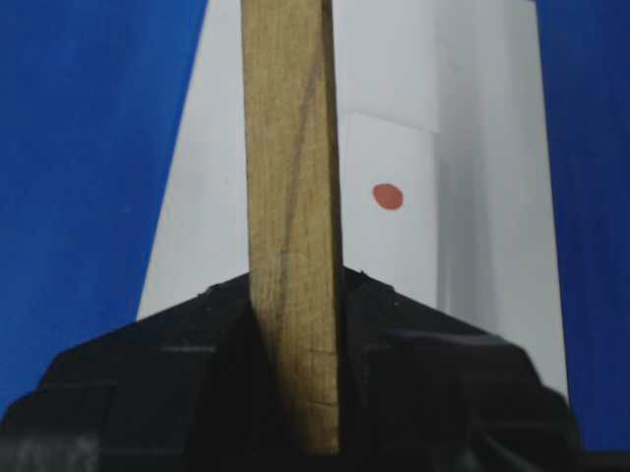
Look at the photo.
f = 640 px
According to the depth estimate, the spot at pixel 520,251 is 0.350 meters from the camera.
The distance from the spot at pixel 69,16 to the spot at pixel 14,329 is 0.172 meters.
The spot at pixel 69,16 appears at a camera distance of 0.340 meters.
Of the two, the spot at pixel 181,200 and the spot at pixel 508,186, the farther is the spot at pixel 508,186.
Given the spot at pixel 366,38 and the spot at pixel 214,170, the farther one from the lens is the spot at pixel 366,38.
